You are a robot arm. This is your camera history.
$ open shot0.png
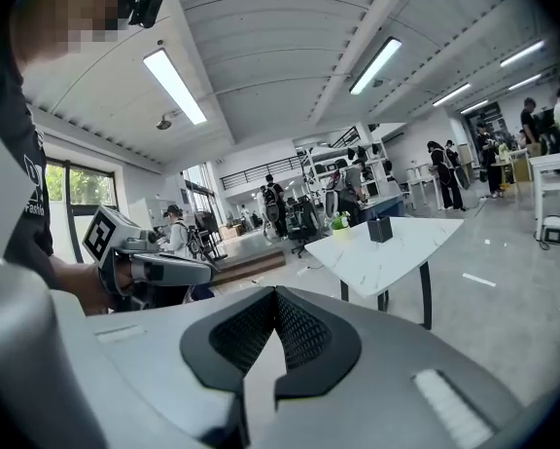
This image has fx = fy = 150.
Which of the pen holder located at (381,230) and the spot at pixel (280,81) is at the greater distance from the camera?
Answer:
The spot at pixel (280,81).
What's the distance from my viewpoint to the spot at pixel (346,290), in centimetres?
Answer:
Around 95 cm.
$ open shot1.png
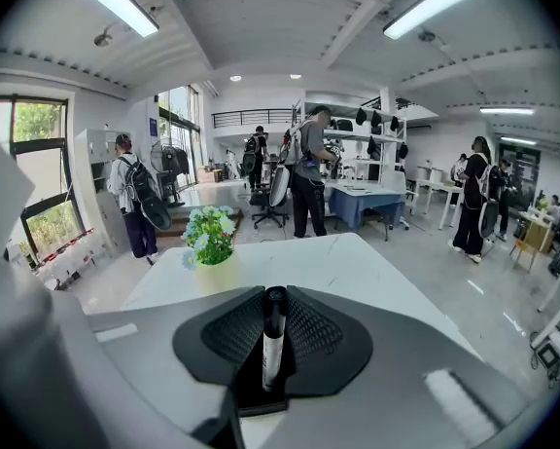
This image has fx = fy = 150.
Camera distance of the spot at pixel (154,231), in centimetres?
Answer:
Around 158 cm.
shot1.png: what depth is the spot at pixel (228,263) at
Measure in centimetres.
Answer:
Around 29 cm.
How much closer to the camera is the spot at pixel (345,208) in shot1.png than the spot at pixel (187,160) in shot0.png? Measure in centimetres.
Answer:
121 cm.
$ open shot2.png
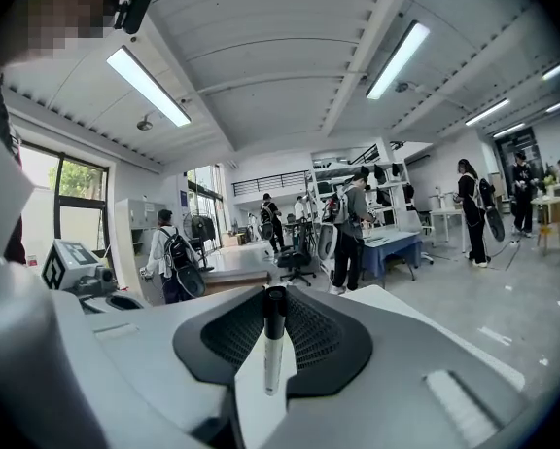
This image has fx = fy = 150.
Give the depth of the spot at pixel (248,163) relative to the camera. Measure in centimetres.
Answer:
Around 494 cm.
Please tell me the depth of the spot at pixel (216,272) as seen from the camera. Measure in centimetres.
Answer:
Around 307 cm.
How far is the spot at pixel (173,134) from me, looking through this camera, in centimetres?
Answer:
Around 193 cm.
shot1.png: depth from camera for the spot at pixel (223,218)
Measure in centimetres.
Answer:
Around 26 cm.
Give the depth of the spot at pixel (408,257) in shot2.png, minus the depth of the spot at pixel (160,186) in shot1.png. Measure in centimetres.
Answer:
-115 cm.
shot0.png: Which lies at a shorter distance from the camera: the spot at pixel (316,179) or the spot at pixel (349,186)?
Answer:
The spot at pixel (349,186).
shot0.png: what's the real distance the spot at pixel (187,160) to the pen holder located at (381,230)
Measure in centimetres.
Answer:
Around 377 cm.
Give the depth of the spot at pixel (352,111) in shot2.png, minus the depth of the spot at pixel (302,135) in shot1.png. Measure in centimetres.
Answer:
83 cm.
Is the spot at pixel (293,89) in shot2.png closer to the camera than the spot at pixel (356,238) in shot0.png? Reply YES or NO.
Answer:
NO.
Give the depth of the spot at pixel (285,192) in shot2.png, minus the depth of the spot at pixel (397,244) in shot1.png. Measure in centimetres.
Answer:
338 cm.
